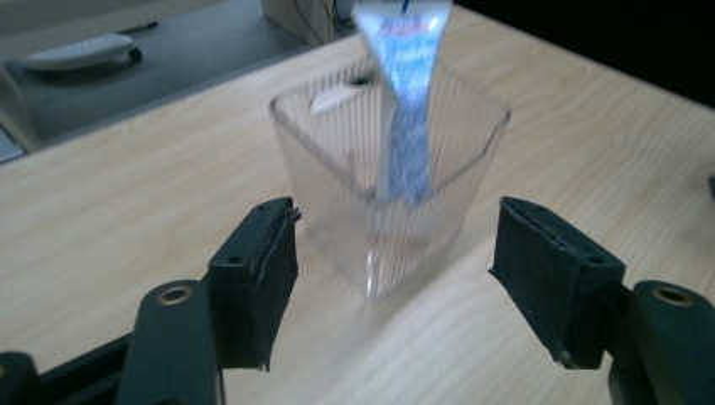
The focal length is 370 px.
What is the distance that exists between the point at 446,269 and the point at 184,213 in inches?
8.30

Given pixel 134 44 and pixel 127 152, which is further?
pixel 134 44

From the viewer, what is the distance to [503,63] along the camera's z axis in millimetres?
450

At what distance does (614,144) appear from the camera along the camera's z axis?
35.1 centimetres

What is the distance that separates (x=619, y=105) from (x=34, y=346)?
547 mm

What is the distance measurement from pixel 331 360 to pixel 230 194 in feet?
0.537

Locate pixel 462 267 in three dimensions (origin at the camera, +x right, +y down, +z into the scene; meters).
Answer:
(0.076, 0.047, 0.265)

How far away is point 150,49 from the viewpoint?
1.724 meters

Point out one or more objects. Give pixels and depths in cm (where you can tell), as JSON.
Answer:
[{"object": "blue-white tube", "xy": [405, 102], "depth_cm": 21.0}, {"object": "clear ribbed cup", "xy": [388, 169]}]

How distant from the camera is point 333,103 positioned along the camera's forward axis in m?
0.224

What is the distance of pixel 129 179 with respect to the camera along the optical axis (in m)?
0.323

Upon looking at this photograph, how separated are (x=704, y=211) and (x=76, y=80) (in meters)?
2.015

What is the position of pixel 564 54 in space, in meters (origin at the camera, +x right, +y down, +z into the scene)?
(0.263, -0.189, 0.463)

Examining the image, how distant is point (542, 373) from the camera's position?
0.216 m

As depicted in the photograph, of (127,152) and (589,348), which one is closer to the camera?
(589,348)

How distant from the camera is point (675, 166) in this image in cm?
32.9

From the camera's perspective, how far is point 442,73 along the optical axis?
244 mm

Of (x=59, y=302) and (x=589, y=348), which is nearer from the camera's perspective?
(x=589, y=348)
